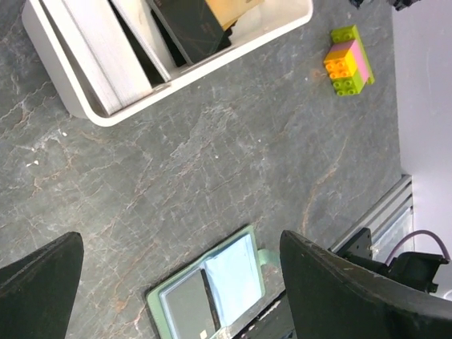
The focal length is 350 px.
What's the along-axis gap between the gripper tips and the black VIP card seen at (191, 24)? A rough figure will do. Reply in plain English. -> The approach-axis offset between the TCP and the black VIP card seen at (191, 24) is 23 cm.
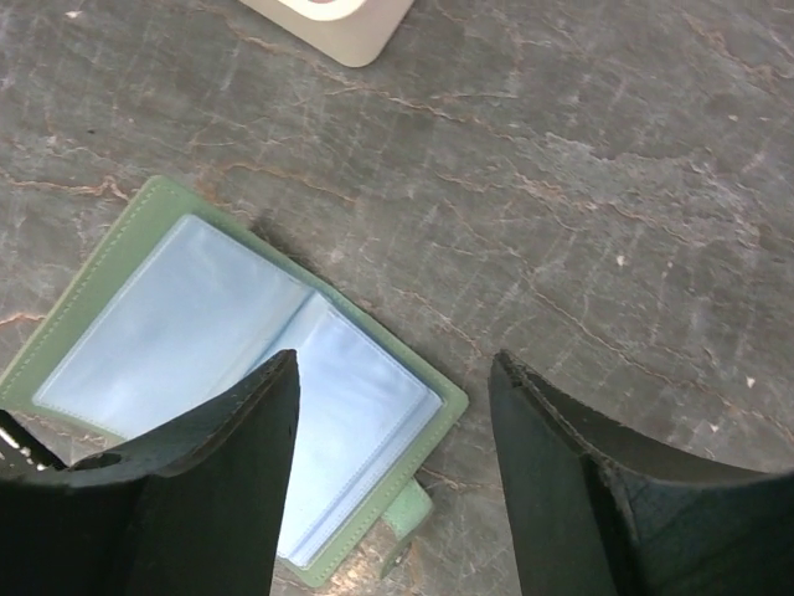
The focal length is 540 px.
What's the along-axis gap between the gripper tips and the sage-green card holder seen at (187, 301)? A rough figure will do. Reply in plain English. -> The approach-axis offset between the TCP and the sage-green card holder seen at (187, 301) is 5 cm.
